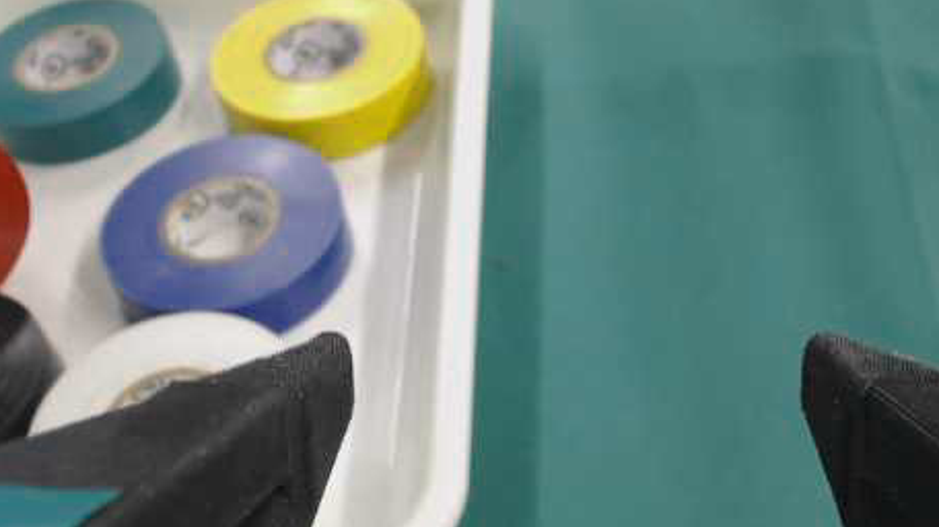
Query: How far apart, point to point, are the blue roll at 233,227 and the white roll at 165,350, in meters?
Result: My estimate is 0.069 meters.
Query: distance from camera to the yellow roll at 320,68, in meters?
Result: About 0.445 meters.
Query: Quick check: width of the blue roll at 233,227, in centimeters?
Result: My estimate is 7.6 centimeters.
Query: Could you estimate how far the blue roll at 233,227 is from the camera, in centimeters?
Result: 42.3 centimeters.
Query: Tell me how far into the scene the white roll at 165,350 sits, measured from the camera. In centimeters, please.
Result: Somewhere near 36.6 centimeters.
